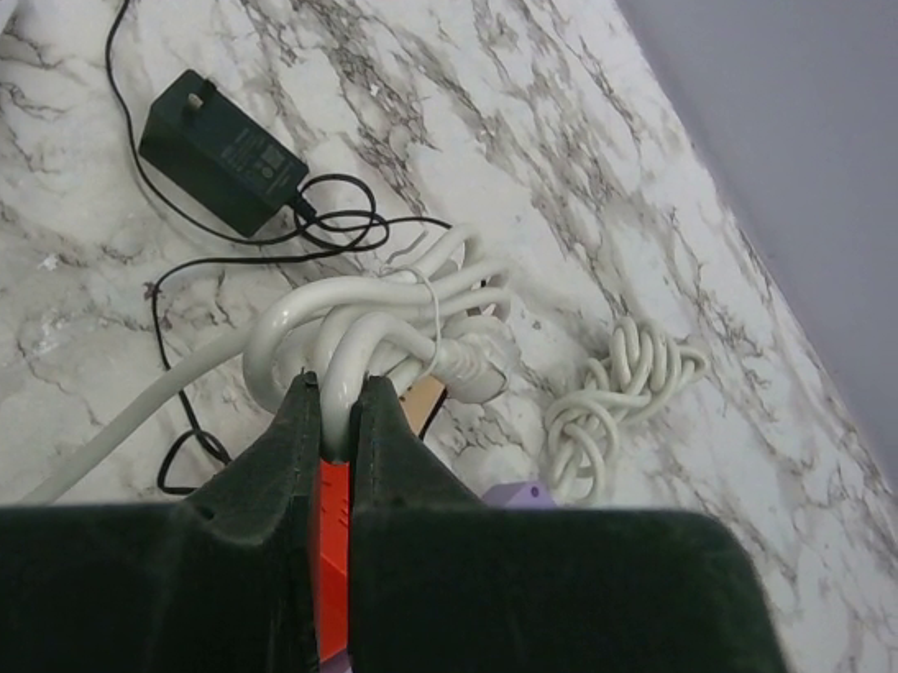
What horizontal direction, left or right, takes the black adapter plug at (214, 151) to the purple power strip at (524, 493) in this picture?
Right

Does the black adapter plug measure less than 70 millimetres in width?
Yep

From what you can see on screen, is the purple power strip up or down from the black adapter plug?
Down

